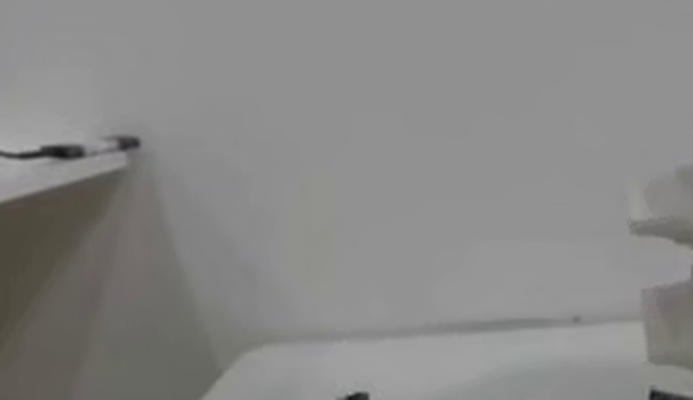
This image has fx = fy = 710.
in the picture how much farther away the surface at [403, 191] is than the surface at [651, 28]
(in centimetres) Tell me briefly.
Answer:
The surface at [403, 191] is farther from the camera than the surface at [651, 28] by 9.4 centimeters.
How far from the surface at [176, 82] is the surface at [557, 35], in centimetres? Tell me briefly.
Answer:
The Euclidean distance from the surface at [557, 35] to the surface at [176, 82] measures 36.2 centimeters.
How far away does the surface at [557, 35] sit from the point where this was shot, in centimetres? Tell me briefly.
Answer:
From where the picture was taken, the surface at [557, 35] is about 60.6 centimeters away.
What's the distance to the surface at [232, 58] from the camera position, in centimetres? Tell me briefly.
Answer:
The camera is separated from the surface at [232, 58] by 69.7 centimeters.
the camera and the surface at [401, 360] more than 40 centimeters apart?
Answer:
yep
